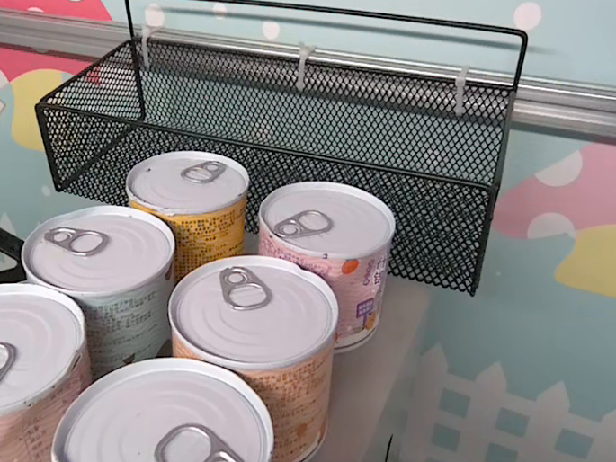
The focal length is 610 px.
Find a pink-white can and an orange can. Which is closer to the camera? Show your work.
Pink-white can: at (328, 227), depth ≈ 32.5 cm
Orange can: at (251, 310), depth ≈ 26.9 cm
Depths: 26.9 < 32.5
Answer: orange can
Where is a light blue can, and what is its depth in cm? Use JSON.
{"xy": [101, 254], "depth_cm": 30.2}
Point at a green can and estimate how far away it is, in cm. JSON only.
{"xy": [161, 457], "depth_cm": 20.0}
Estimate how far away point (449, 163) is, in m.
0.525
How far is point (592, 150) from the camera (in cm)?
50.6
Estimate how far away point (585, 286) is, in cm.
55.3
